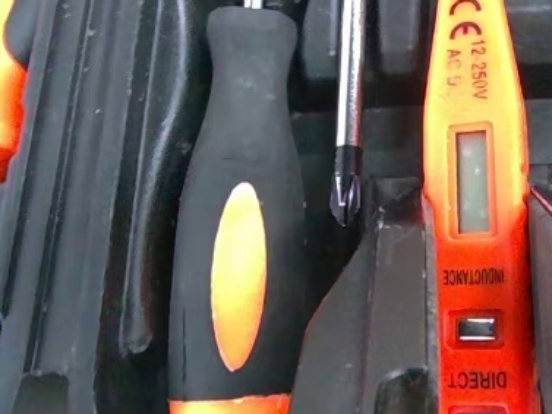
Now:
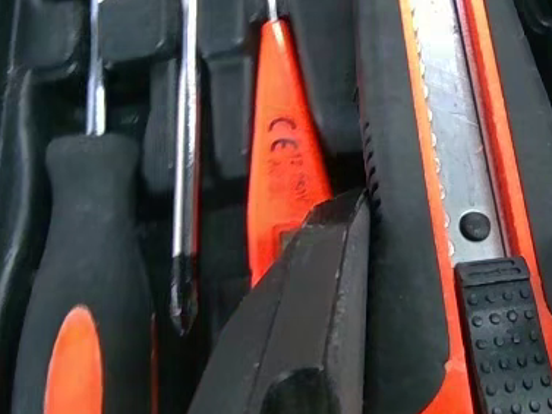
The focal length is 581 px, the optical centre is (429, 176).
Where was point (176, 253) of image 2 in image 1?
[340, 143]
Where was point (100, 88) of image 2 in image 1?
out of view
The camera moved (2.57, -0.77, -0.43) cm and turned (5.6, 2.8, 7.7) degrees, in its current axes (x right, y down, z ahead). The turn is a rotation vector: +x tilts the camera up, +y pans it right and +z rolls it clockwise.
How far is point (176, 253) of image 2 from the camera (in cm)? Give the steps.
In image 1: (340, 143)
Lens distortion: small
Without the rotation = (340, 143) rotated by (-5.6, -2.8, -7.7) degrees = (311, 214)
Parallax in x = 311 - 176 = 135 px
Pixels from centre = 311 - 429 = -118 px
Depth = (focal length · move right - pixels from centre · move ahead) / parallax = (581 · 2.57 - (-118) · (-0.43)) / 135 = (1493.17 - 50.74) / 135 = 1442.43 / 135 = 10.7 cm
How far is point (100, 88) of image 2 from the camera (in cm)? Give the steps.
In image 1: out of view, so can't triangulate
Depth ≈ 12.3 cm
